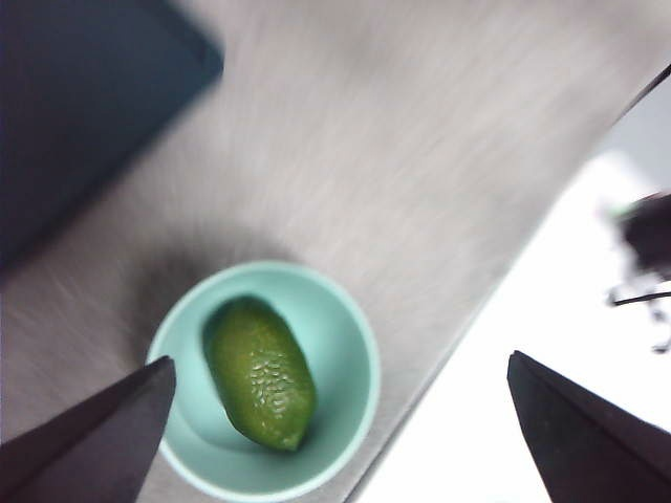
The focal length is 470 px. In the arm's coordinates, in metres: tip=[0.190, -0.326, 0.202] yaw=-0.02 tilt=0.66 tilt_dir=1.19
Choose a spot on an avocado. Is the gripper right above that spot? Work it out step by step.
Avocado: pixel (260, 371)
Where the gripper would land: (277, 371)
Gap right in the picture ≈ -0.009 m
Gap up in the picture ≈ 0.001 m
Picture right, in the arm's axes = (cos(yaw), sin(yaw)) = (cos(-0.02), sin(-0.02)) = (1.000, -0.020)
Picture up, in the arm's axes = (-sin(yaw), cos(yaw)) = (0.020, 1.000)
Move = gap right × picture right + gap up × picture up = -0.009 × (1.000, -0.020) + 0.001 × (0.020, 1.000) = (-0.009, 0.001) m
New position = tip + move = (0.190, -0.326) + (-0.009, 0.001) = (0.181, -0.325) m
Length of the move = √((-0.009)² + 0.001²) = 0.009 m
Lined up (within 0.02 m)? 0.009 < 0.02, so yes
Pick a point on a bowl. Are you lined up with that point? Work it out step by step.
Bowl: pixel (346, 347)
Where the gripper would land: (277, 371)
Gap right in the picture ≈ 0.041 m
Gap up in the picture ≈ 0.014 m
Picture right, in the arm's axes = (cos(yaw), sin(yaw)) = (cos(-0.02), sin(-0.02)) = (1.000, -0.020)
Picture up, in the arm's axes = (-sin(yaw), cos(yaw)) = (0.020, 1.000)
Move = gap right × picture right + gap up × picture up = 0.041 × (1.000, -0.020) + 0.014 × (0.020, 1.000) = (0.041, 0.013) m
New position = tip + move = (0.190, -0.326) + (0.041, 0.013) = (0.231, -0.313) m
Length of the move = √(0.041² + 0.013²) = 0.043 m
Lined up (within 0.02 m)? 0.043 ≥ 0.02, so no
